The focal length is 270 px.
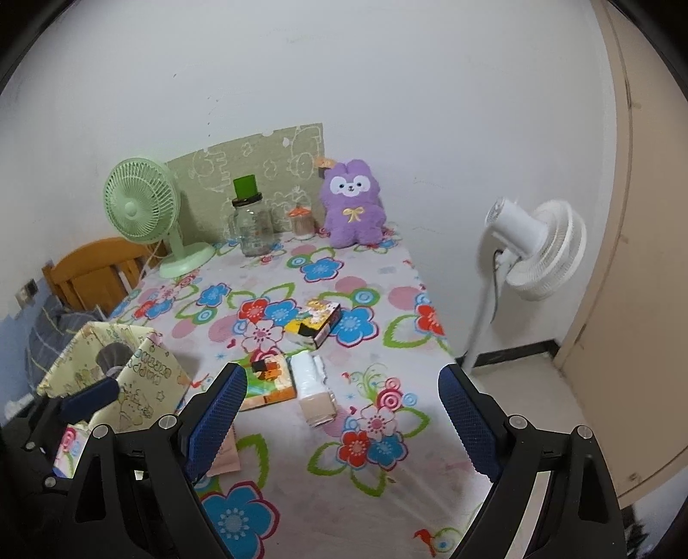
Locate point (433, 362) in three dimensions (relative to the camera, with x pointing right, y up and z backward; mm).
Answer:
(110, -82, -300)

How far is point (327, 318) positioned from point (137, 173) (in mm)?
502

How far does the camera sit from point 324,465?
212mm

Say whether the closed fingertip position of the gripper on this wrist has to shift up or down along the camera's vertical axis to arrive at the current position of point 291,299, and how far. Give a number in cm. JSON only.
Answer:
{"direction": "up", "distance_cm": 2.8}

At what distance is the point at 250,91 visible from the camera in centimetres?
49.2

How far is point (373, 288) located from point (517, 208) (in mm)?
428

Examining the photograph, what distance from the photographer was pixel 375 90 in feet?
1.649

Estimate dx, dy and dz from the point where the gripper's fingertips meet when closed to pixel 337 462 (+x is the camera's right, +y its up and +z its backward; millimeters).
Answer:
(-5, -121, -84)

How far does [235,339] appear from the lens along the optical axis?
1.214 ft

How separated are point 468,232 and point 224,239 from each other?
0.731 m

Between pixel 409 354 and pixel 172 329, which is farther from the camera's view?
pixel 172 329

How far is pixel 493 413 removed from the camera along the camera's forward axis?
73 millimetres

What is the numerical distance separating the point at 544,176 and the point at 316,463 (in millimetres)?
932

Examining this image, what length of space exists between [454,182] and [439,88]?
0.269 metres

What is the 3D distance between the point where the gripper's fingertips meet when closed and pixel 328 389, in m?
0.164

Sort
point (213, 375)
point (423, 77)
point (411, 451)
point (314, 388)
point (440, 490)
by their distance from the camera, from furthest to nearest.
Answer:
1. point (423, 77)
2. point (213, 375)
3. point (314, 388)
4. point (411, 451)
5. point (440, 490)

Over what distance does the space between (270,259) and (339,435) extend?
1.415 ft

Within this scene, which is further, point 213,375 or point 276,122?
point 276,122

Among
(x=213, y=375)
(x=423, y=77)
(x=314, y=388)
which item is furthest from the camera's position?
(x=423, y=77)

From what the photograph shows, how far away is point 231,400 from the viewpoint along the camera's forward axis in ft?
0.308

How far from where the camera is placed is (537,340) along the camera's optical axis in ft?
3.328

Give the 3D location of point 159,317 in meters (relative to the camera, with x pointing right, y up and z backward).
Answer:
(-0.364, -0.045, -0.439)

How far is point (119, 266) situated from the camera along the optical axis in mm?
742

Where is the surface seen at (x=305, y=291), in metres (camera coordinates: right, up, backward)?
(-0.063, 0.005, -0.454)

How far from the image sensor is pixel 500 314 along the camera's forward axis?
0.919 metres

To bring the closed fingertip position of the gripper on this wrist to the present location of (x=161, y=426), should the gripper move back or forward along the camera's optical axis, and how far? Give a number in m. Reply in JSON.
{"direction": "back", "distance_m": 0.066}

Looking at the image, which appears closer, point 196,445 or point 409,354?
point 196,445
